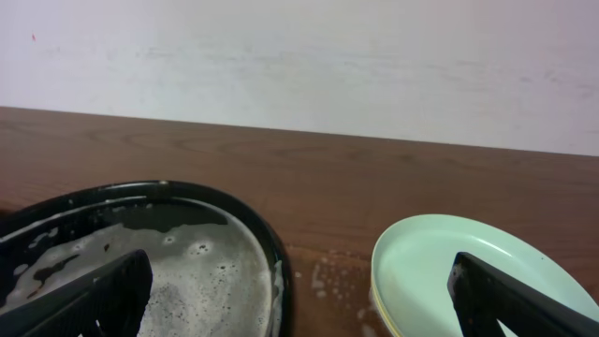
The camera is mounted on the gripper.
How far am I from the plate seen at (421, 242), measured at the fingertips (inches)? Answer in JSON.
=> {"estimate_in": 11.0}
